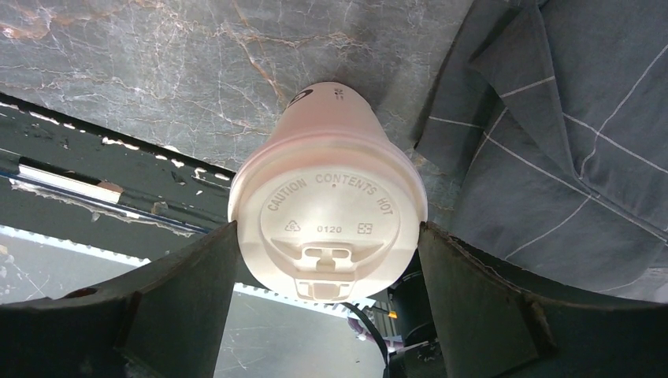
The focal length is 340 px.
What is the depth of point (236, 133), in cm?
24.7
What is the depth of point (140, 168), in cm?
25.9
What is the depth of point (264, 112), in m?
0.239
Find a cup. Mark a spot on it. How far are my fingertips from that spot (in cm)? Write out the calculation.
Where the fingertips would meet: pixel (328, 228), depth: about 15.0 cm
Cup: pixel (328, 208), depth: about 13.4 cm
Forward = object depth - fingertip depth = 13.4 - 15.0 = -1.6 cm
Right of the fingertips: about 0.0 cm
Down from the fingertips: about -1.0 cm
Total distance = sqrt(forward^2 + right^2 + down^2) = sqrt((-1.6)^2 + 0.0^2 + (-1.0)^2) = 1.9 cm
